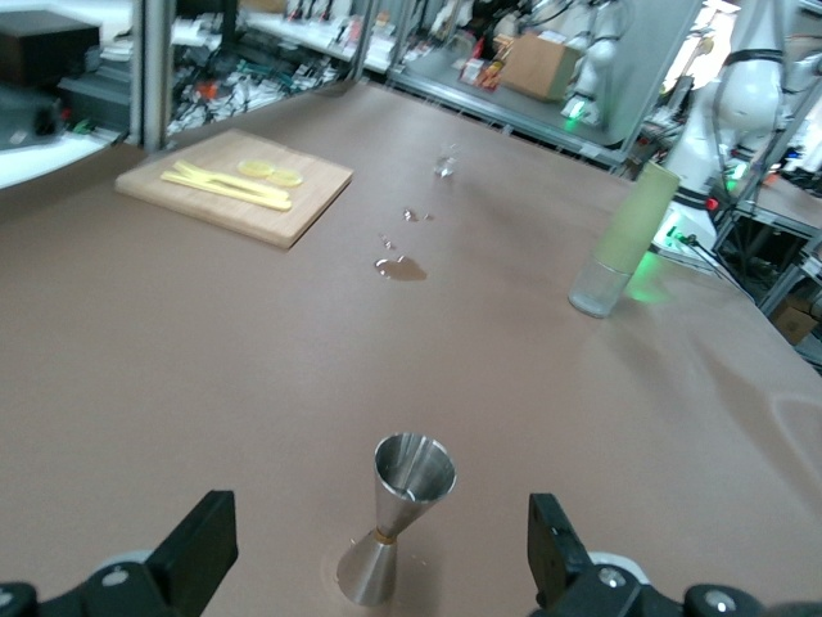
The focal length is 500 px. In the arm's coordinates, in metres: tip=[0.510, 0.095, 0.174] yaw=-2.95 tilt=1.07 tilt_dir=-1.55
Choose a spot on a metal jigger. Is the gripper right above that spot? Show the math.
Metal jigger: pixel (415, 469)
Spot straight below the gripper: below the picture
Offset right in the picture ≈ 0.037 m
Offset up in the picture ≈ 0.087 m
Picture right, in the arm's axes = (cos(yaw), sin(yaw)) = (cos(-2.95), sin(-2.95)) = (-0.982, -0.190)
Picture up, in the arm's axes = (-sin(yaw), cos(yaw)) = (0.190, -0.982)
Move = offset right × picture right + offset up × picture up = 0.037 × (-0.982, -0.190) + 0.087 × (0.190, -0.982) = (-0.020, -0.092) m
Goal = tip + move = (0.510, 0.095) + (-0.020, -0.092) = (0.490, 0.003) m
Distance to move = √((-0.020)² + (-0.092)²) = 0.094 m
Lined up (within 0.02 m)? 0.094 ≥ 0.02, so no
